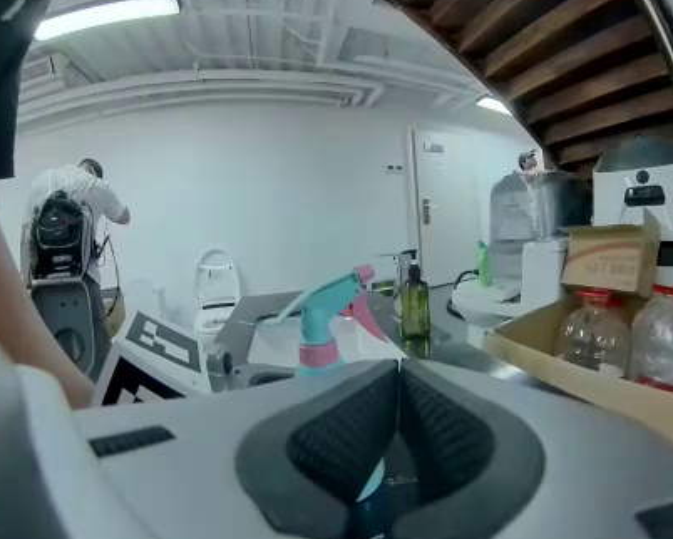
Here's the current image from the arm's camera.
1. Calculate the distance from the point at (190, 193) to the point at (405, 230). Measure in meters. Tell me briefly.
They're about 2.36 m apart.
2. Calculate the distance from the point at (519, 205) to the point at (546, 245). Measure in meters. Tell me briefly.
They're about 0.59 m apart.
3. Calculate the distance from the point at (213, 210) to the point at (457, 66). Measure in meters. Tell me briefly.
They're about 2.96 m apart.
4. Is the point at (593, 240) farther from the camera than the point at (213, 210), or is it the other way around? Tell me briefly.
The farther one is the point at (213, 210).
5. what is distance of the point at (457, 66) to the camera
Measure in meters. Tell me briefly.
The camera is 1.97 m from the point at (457, 66).
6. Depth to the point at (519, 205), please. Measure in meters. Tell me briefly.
Looks like 1.21 m.
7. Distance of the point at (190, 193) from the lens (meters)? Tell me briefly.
Roughly 2.43 m.
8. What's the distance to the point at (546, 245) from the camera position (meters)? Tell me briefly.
The point at (546, 245) sits about 0.76 m away.
